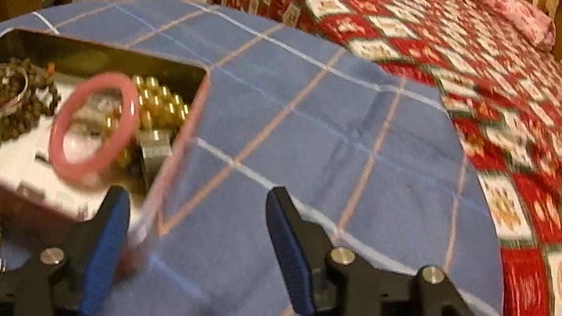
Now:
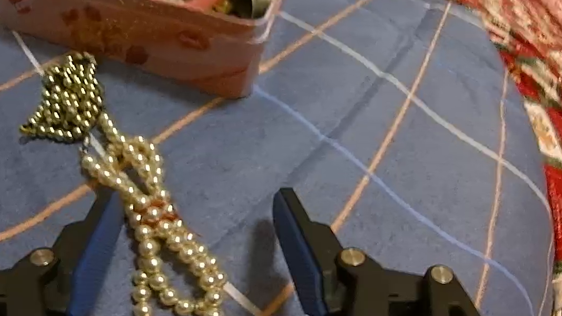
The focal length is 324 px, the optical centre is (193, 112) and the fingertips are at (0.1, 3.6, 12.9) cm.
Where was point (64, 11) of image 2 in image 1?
out of view
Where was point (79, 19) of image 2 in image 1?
out of view
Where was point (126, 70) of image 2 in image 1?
[27, 240]
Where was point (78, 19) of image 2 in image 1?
out of view
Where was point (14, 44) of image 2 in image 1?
out of view
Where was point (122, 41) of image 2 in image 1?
[18, 217]
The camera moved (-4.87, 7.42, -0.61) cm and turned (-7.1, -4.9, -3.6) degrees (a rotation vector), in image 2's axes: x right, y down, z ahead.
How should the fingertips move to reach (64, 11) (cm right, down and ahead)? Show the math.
In image 1: out of view, so can't triangulate
Depth ≈ 17.8 cm
Right of the camera ≈ -7.8 cm
Down from the camera ≈ -6.1 cm
From the fingertips = (right, down, depth) - fingertips = (-7.8, -6.1, 17.8) - (0.1, 3.6, 12.9) = (-7.9, -9.7, 4.9) cm
Between the fingers? no
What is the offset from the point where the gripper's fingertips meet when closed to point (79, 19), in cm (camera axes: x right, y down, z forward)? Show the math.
In image 1: out of view, so can't triangulate
Depth ≈ 17.9 cm
Right of the camera ≈ -6.8 cm
Down from the camera ≈ -5.6 cm
From the fingertips = (right, down, depth) - fingertips = (-6.8, -5.6, 17.9) - (0.1, 3.6, 12.9) = (-6.9, -9.2, 5.0) cm
Between the fingers? no
